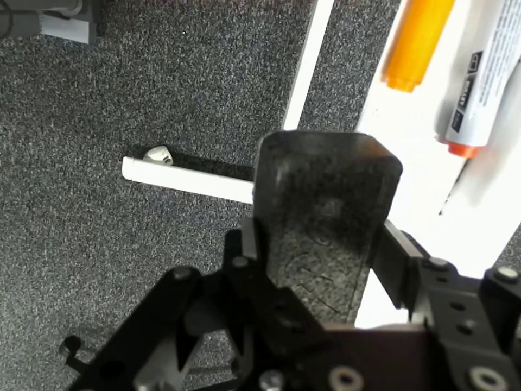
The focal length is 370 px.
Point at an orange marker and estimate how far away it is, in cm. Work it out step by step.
Location: (418, 46)
Opposite edges: (396, 33), (435, 49)
Size in the image = sqrt((435 - 396)**2 + (49 - 33)**2) = 42 px
True size ~ 1.9 cm
Depth = focal length * true size / size in the image = 370 * 1.9 / 42 = 16.7 cm
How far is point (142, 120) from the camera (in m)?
0.99
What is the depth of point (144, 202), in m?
1.10
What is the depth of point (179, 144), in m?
1.02
